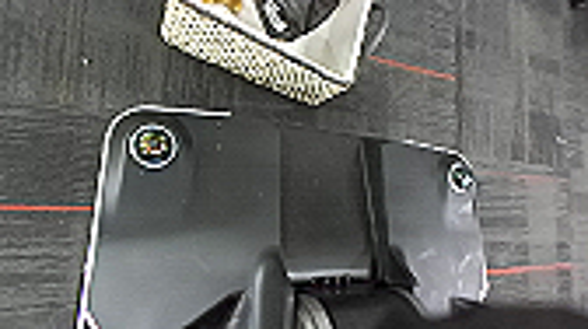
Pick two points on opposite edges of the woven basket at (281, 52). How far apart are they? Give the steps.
True size ≈ 37.7 cm
Endpoints: (183, 52), (358, 52)
Size in pixels = 358 - 183 = 175 px
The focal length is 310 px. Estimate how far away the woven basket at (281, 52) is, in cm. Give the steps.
Distance = focal length · true size / size in pixels = 310 · 37.7 / 175 = 66.8 cm
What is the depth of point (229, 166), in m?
0.437
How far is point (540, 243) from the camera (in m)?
1.156
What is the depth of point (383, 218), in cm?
53.3
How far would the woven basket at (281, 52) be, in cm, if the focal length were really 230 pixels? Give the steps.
Distance = focal length · true size / size in pixels = 230 · 37.7 / 175 = 49.5 cm
